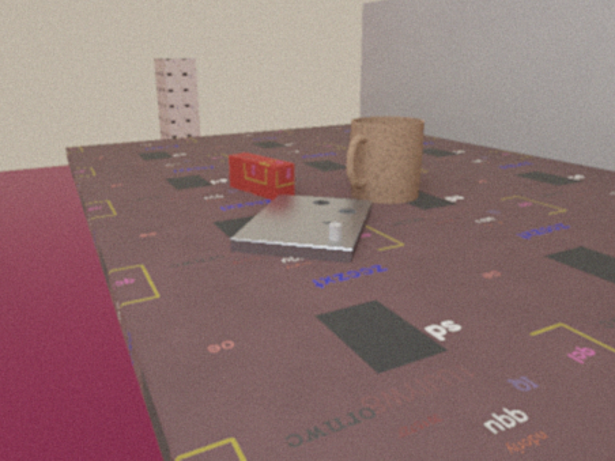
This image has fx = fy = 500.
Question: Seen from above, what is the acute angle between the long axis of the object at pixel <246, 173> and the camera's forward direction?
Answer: 43°

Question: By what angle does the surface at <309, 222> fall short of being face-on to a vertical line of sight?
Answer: 0°

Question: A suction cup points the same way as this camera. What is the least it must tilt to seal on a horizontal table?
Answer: 70°

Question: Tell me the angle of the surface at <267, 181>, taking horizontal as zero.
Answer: 90°

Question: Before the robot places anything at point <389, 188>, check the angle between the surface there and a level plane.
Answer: 87°

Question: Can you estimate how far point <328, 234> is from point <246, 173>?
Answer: 22.3 centimeters

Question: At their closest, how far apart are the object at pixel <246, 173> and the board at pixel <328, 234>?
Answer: 1.2 centimeters

